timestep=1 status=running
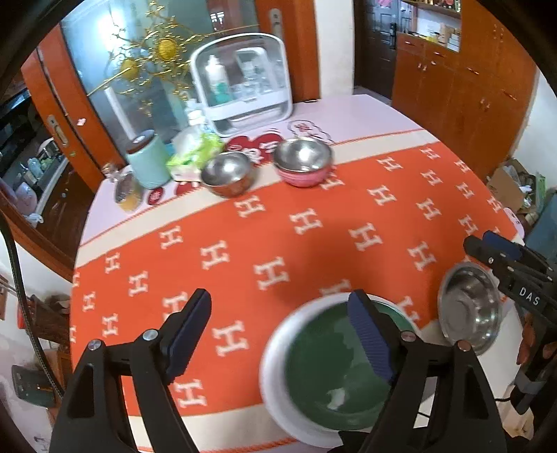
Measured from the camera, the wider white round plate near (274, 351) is 25 centimeters away.
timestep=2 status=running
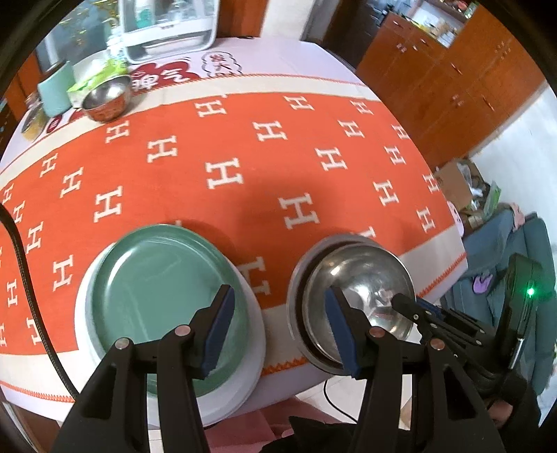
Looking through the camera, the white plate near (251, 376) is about 18 centimeters away.
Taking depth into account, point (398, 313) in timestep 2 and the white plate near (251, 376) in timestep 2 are 17 centimeters apart.
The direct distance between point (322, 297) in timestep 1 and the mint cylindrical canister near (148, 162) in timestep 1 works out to 48 centimeters.
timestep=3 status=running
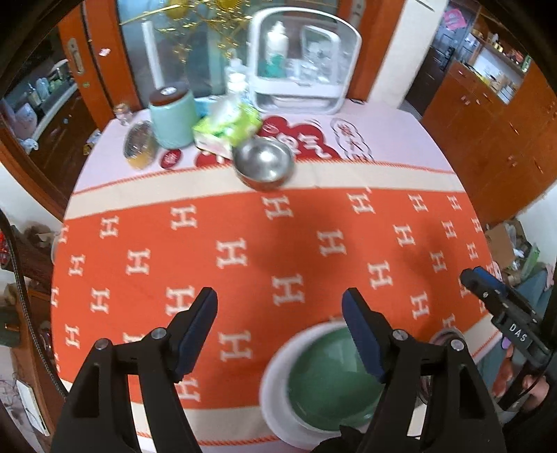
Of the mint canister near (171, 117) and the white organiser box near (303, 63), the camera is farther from the white organiser box.
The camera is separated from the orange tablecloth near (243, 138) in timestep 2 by 30 centimeters.
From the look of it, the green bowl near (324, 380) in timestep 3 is 25 centimeters from the camera.
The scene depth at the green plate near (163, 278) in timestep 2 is 19 centimeters.
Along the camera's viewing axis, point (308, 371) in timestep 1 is 24 centimeters out.
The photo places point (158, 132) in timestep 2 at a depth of 28 centimeters.
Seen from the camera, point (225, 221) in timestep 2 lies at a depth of 25 centimeters.
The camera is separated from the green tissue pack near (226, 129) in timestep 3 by 38 centimeters.
